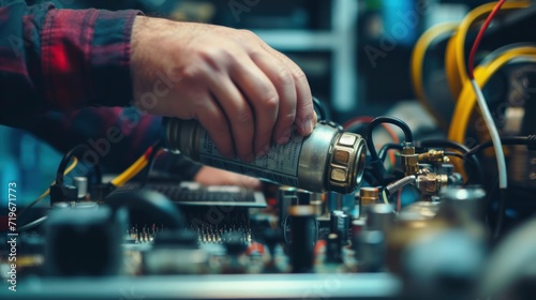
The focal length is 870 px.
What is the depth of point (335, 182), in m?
0.795
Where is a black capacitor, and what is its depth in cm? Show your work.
Location: (301, 238)
Edges: (301, 272), (302, 206)
Apparent size = √((302 − 301)² + (272 − 206)²) = 66 px
True size ≈ 4.9 cm
Distance = focal length × true size / apparent size = 870 × 4.9 / 66 = 64.6 cm
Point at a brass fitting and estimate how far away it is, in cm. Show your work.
Location: (431, 183)
Edges: (417, 188), (447, 179)
Apparent size = √((447 − 417)² + (188 − 179)²) = 31 px
True size ≈ 2.8 cm
Distance = focal length × true size / apparent size = 870 × 2.8 / 31 = 78.6 cm
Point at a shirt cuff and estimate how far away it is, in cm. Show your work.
Location: (87, 58)
Edges: (79, 107), (92, 9)
Apparent size = √((92 − 79)² + (107 − 9)²) = 99 px
True size ≈ 10.0 cm
Distance = focal length × true size / apparent size = 870 × 10.0 / 99 = 87.9 cm
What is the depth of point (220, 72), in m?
0.796
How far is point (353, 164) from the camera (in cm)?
78.6
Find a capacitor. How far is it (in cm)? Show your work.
Location: (281, 161)
Edges: (163, 139), (362, 167)
Apparent size = √((362 − 163)² + (167 − 139)²) = 201 px
True size ≈ 18.7 cm
Distance = focal length × true size / apparent size = 870 × 18.7 / 201 = 80.9 cm
